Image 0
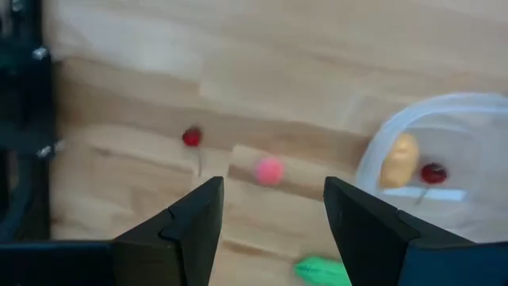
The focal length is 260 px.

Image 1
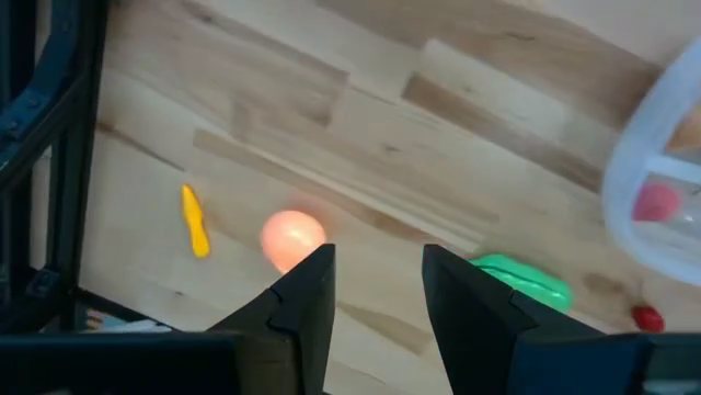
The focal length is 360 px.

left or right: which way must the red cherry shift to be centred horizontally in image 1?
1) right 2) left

2)

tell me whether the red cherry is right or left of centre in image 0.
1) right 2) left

1)

